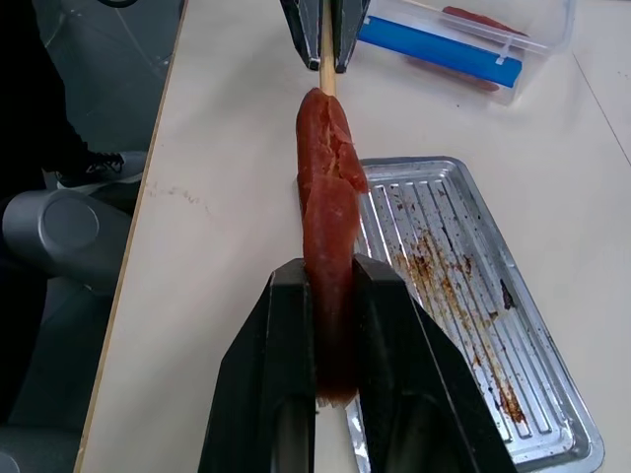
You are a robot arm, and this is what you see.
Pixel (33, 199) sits 0.388 m from the camera.
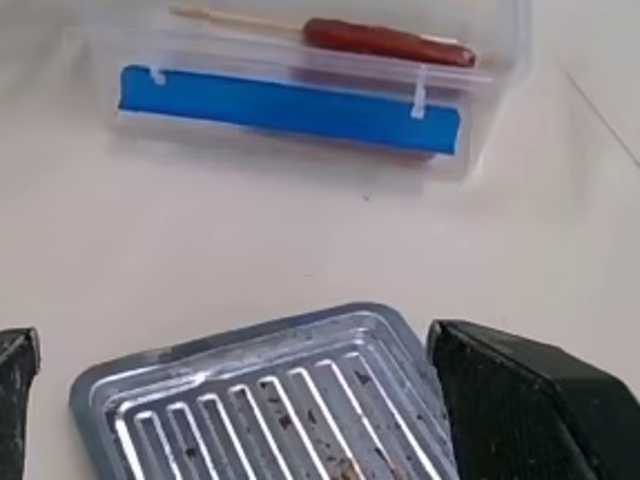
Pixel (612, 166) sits 0.455 m from the camera.
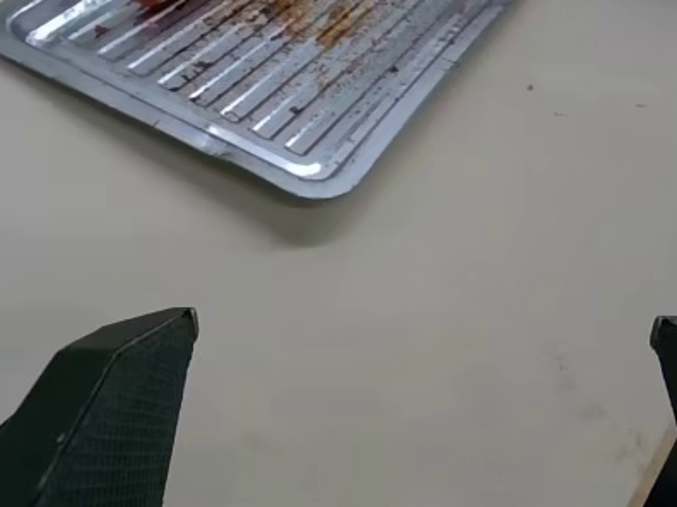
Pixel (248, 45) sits 0.248 m from the camera.
